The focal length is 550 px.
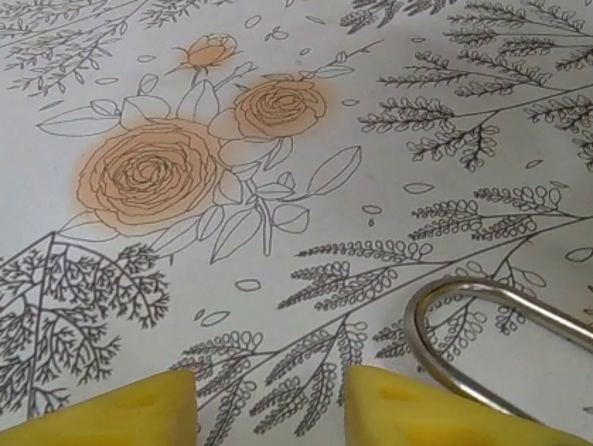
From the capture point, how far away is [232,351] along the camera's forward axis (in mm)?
111

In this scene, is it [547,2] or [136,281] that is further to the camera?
[547,2]

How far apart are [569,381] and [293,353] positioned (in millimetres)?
50

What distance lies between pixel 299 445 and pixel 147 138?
0.094 m

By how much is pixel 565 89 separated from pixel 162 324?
124 mm

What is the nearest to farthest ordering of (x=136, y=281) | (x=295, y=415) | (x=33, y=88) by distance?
1. (x=295, y=415)
2. (x=136, y=281)
3. (x=33, y=88)

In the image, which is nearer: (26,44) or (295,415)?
(295,415)

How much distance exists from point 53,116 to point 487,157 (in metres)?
0.125

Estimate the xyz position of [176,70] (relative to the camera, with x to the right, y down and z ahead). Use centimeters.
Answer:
(-3.9, -4.9, 17.4)

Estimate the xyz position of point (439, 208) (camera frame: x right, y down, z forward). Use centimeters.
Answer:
(3.3, -0.3, 13.1)

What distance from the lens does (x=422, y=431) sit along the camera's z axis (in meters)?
0.073

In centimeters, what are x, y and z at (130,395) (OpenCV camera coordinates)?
(-2.5, 2.6, 8.2)

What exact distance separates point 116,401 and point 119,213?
0.066 metres

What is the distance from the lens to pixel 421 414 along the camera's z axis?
7.5 centimetres

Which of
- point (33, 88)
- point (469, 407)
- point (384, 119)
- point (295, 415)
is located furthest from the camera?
point (33, 88)

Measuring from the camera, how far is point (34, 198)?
0.461ft

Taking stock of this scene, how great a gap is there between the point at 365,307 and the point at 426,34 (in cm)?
10.3

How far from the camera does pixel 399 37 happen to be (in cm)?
17.7

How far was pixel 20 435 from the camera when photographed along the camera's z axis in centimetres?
6.9

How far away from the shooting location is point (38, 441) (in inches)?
2.70

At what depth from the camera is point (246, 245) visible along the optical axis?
127mm

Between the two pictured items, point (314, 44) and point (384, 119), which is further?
point (314, 44)

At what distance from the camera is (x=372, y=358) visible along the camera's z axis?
0.355 feet
